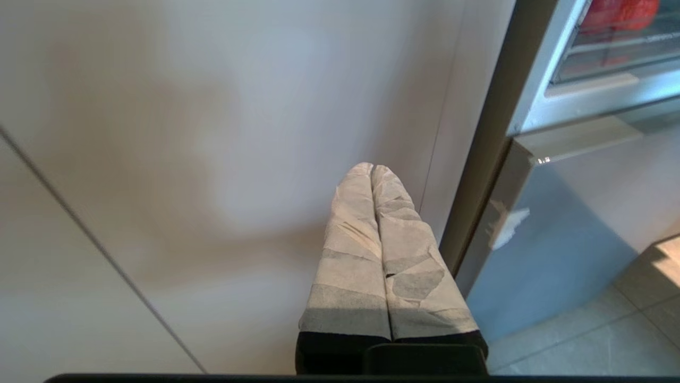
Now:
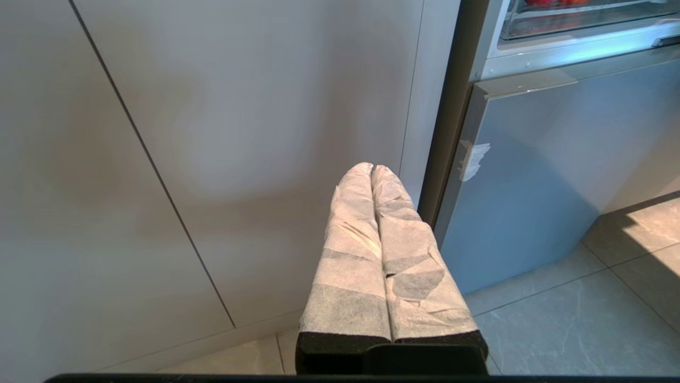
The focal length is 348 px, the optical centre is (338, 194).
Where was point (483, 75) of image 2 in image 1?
[524, 127]
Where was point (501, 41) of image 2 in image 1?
[549, 86]
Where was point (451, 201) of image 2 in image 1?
[476, 265]
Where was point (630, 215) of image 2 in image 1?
[660, 247]
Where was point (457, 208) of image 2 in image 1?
[482, 274]
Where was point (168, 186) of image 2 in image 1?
[125, 276]
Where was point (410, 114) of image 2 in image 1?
[431, 172]
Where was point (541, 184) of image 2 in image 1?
[580, 240]
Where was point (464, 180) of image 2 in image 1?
[495, 247]
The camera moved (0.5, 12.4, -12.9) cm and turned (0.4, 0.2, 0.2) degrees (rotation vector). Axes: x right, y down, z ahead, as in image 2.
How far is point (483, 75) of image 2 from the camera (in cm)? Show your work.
In image 1: (524, 127)
Lens distortion: small
Without the rotation = (524, 127) rotated by (-0.4, -0.2, -0.2) degrees = (522, 129)
Shift in y = 129 - 75 = 54 px
Pixels from centre = 129 - 194 = -65 px
Depth = (focal length * move down - pixels from centre * move ahead) / shift = (348 * 12.4 - (-65) * (-12.9)) / 54 = (4315.2 - 838.5) / 54 = 3476.7 / 54 = 64.4 cm
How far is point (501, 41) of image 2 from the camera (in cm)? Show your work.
In image 1: (549, 86)
Lens distortion: small
Without the rotation = (549, 86) rotated by (-0.4, -0.2, -0.2) degrees = (547, 88)
Shift in y = 88 - 41 = 47 px
Pixels from centre = 88 - 194 = -106 px
Depth = (focal length * move down - pixels from centre * move ahead) / shift = (348 * 12.4 - (-106) * (-12.9)) / 47 = (4315.2 - 1367.4) / 47 = 2947.8 / 47 = 62.7 cm
